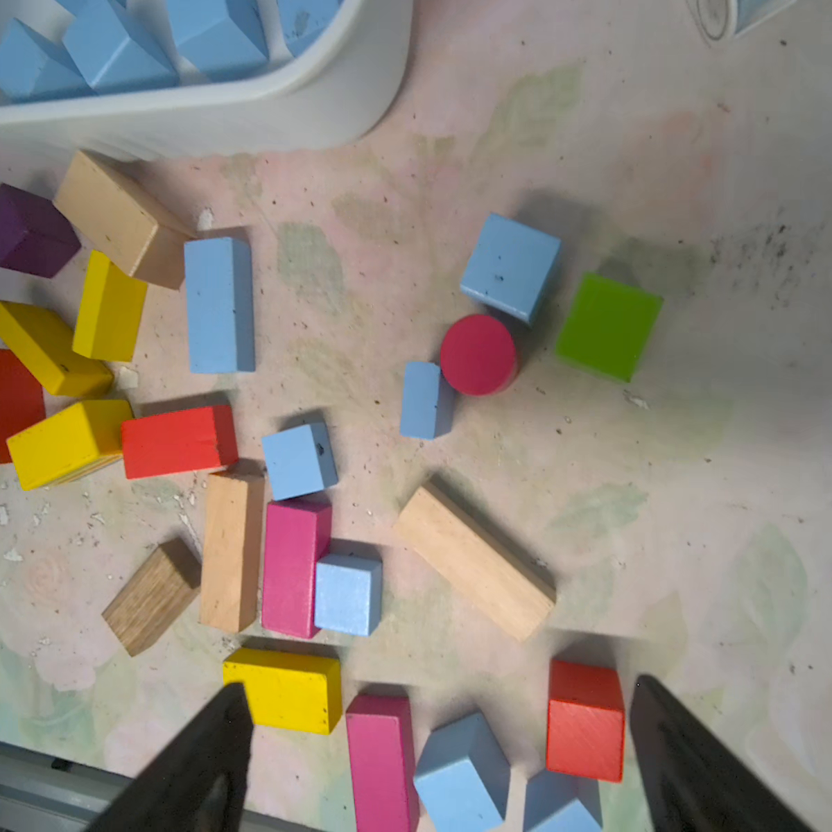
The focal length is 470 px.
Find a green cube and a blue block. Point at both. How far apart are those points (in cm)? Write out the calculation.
Green cube: at (614, 313), depth ≈ 16.9 cm
Blue block: at (513, 258), depth ≈ 17.8 cm
Gap across the image ≈ 4.1 cm
Depth gap = 17.8 − 16.9 = 0.9 cm
Straight-line distance = √(gap across the image² + depth gap²) = √(4.1² + 0.9²) = 4.2 cm
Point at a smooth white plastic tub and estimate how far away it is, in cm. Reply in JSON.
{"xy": [323, 96], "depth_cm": 17.3}
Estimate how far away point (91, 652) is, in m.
0.285
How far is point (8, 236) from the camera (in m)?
0.242
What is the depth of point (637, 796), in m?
0.208
